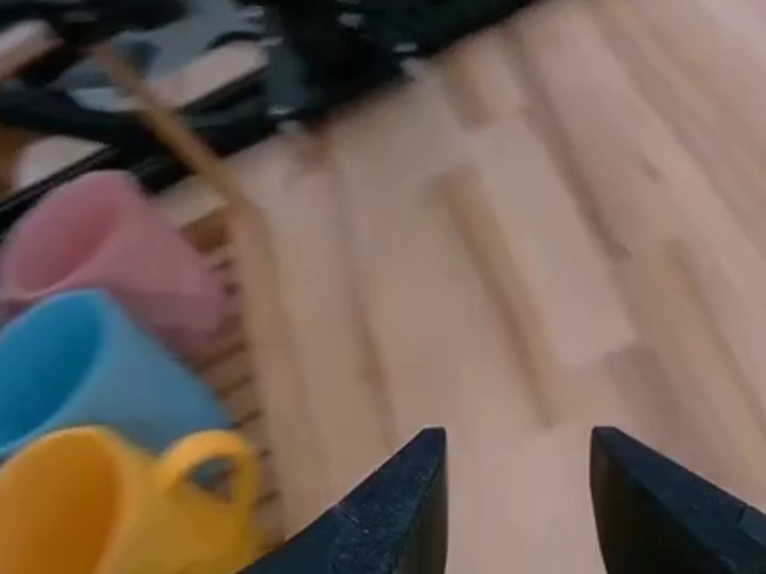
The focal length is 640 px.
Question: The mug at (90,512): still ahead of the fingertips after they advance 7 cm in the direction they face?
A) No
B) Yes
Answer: B

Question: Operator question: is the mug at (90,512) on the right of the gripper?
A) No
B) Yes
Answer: A

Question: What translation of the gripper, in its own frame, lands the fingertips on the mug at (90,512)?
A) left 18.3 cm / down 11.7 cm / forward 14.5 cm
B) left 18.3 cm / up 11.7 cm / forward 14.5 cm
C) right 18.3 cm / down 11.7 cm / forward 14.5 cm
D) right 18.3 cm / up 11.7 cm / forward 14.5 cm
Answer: A

